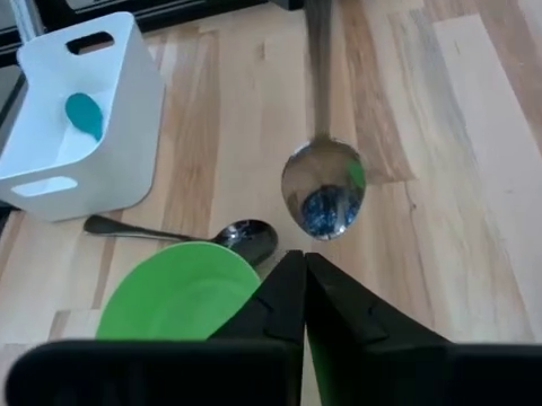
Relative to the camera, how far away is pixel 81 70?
0.427 metres

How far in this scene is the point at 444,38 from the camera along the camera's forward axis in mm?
358

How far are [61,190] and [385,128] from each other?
0.935 feet

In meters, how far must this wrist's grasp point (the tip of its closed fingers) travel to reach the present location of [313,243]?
0.178

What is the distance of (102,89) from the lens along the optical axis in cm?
44.3

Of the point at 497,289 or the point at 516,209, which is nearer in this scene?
the point at 497,289

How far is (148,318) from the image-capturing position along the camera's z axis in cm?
27.7

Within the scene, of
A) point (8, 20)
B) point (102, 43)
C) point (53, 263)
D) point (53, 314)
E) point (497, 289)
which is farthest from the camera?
point (8, 20)

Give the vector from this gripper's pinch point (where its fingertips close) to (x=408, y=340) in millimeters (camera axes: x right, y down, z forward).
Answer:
(11, 3, -51)

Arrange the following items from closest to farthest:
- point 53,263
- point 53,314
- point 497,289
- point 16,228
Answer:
1. point 497,289
2. point 53,314
3. point 53,263
4. point 16,228

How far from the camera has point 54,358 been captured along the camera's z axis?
0.035m

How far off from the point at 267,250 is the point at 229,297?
0.049 m

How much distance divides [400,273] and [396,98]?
0.167 m

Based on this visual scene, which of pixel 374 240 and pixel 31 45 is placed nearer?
pixel 374 240

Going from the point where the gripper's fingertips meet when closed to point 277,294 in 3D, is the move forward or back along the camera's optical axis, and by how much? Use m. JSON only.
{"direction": "back", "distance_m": 0.034}

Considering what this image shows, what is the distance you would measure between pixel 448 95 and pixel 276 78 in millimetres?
171

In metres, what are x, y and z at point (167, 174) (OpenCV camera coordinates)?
(-0.102, -0.028, 0.363)

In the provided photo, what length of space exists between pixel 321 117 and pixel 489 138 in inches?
5.58

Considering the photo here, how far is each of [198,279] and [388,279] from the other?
0.462ft

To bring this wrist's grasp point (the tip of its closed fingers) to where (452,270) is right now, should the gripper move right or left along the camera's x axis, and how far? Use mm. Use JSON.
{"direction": "right", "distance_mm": 113}

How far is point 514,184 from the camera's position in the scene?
0.267m

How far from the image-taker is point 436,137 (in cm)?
30.4

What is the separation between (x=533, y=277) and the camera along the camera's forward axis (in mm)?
233

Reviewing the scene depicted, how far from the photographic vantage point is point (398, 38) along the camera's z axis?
0.374m

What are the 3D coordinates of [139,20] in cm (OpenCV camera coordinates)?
(-18.0, -24.9, 49.9)

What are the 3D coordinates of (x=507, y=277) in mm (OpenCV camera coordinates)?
(154, 49, 238)

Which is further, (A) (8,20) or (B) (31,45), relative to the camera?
(A) (8,20)
